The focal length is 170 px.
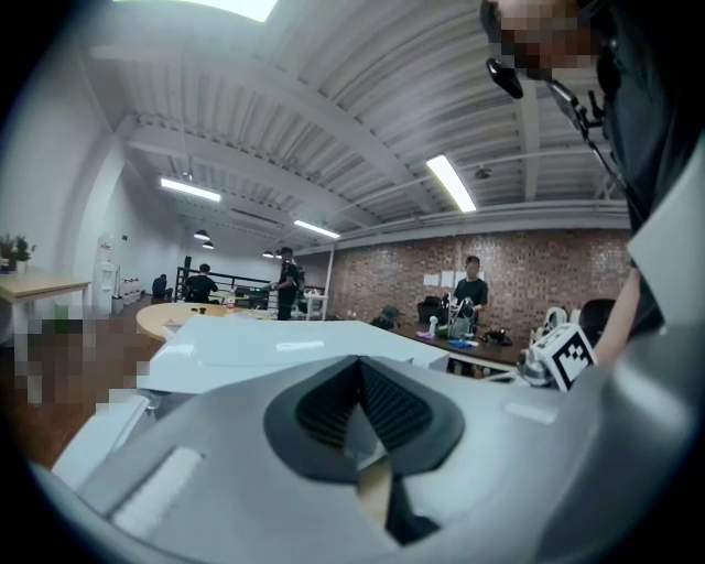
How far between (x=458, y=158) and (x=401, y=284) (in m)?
2.56

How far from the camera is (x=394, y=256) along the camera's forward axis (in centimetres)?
379.1

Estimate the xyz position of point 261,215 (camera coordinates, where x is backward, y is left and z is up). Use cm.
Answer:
(-385.9, 241.1, 156.0)

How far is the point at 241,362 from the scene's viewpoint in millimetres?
157

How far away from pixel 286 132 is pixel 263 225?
3.06m

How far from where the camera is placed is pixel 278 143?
185.1cm

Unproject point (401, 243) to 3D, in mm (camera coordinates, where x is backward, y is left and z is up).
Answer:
(-3711, -1063, 726)

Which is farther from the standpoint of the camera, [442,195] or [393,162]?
[442,195]

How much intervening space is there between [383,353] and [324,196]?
3249mm

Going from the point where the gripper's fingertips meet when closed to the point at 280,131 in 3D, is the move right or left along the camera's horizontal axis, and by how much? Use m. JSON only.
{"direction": "left", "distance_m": 0.964}

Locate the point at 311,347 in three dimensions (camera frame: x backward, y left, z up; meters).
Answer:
(-0.250, 0.070, -0.115)

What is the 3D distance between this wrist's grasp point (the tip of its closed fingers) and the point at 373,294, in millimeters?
3983

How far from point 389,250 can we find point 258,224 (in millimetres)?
3587

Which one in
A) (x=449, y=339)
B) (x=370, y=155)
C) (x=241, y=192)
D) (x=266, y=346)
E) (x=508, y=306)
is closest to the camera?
(x=266, y=346)

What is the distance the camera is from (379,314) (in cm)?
381.9

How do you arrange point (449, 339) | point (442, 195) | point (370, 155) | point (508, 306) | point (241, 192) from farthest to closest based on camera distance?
point (241, 192), point (442, 195), point (508, 306), point (370, 155), point (449, 339)

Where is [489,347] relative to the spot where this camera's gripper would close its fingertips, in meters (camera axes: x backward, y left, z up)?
(-0.947, -1.061, -0.520)

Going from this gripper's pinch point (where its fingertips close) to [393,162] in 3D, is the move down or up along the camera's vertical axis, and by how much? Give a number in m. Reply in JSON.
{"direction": "up", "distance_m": 1.551}

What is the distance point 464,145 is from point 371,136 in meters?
1.14

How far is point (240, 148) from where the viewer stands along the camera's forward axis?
6.064 ft

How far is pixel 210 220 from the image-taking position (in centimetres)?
363.6

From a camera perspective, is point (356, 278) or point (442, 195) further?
point (356, 278)

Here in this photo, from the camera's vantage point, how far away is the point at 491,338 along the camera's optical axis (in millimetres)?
1234

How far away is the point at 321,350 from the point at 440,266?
10.679 feet

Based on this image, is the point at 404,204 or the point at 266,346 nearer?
the point at 266,346

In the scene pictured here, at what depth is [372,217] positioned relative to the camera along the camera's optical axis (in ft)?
12.86

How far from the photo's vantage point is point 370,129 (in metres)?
1.58
